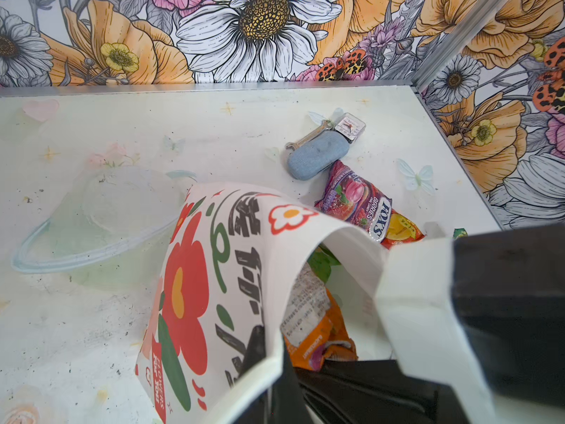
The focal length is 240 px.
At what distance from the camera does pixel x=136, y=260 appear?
35.0 centimetres.
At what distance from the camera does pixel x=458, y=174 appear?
64.9 centimetres.
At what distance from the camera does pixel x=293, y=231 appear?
9.5 centimetres.
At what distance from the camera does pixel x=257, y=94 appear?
55.2 centimetres.
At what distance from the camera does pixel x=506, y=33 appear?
60.5 centimetres.
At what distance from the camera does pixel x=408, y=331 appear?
6.8 centimetres.
